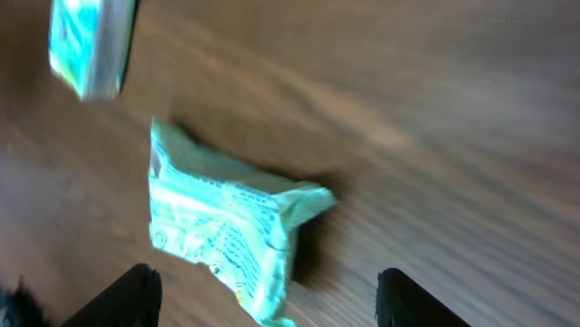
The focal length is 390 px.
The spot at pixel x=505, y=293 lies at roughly 5.7 inches from the camera.
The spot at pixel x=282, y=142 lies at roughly 7.5 inches from the camera.
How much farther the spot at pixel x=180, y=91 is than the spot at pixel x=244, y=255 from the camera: 1.9 inches.
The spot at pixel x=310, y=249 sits 7.6 inches from the camera.
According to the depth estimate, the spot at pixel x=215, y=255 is 7.5 inches from the camera.
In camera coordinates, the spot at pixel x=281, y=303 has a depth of 6.9 inches.
